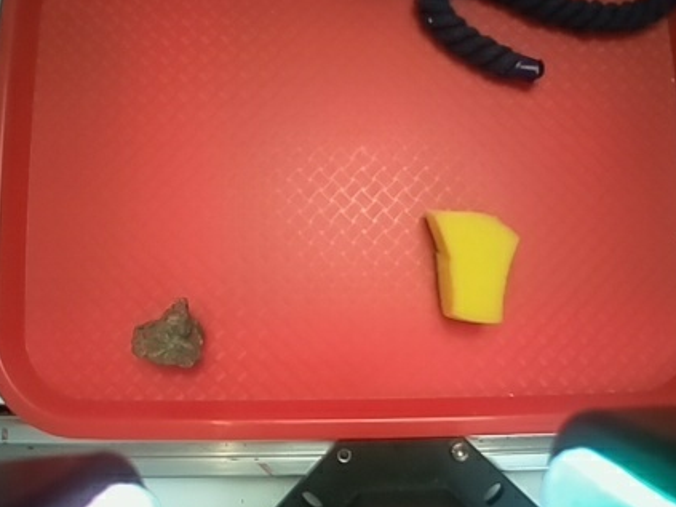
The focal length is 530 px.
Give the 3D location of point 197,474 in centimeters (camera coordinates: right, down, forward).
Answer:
(-7.5, 11.7, 27.3)

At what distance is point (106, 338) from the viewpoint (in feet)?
0.921

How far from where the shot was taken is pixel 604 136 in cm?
29.5

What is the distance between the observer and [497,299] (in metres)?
0.253

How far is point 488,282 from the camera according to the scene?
25.2cm

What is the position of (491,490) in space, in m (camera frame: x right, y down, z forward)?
(0.079, 0.121, 0.257)

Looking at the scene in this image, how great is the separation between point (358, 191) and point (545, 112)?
0.116 m

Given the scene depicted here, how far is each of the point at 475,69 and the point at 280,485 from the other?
0.833ft

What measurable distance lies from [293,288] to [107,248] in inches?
4.06

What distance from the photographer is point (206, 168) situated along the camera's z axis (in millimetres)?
295

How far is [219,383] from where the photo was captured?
0.907ft

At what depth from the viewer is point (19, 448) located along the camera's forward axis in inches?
11.04

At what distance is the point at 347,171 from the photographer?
0.294 meters

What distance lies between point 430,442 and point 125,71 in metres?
0.264

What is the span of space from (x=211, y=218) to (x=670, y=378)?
0.876 feet

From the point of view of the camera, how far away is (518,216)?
11.37 inches

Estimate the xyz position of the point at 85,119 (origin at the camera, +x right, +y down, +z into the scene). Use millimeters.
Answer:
(-141, -75, 301)

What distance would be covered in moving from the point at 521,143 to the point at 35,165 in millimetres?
271
